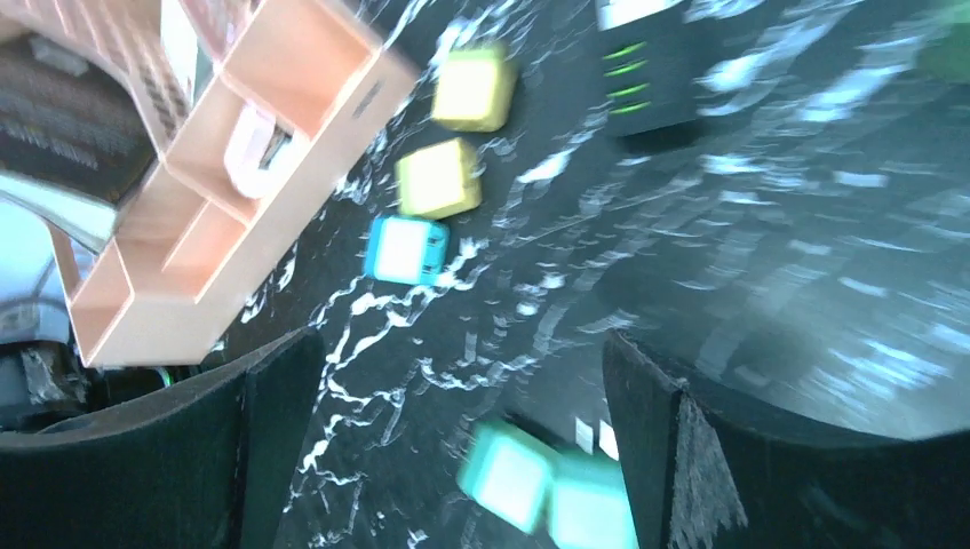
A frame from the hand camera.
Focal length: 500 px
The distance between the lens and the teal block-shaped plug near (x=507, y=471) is 10 inches.
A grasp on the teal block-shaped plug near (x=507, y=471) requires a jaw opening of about 2 inches.
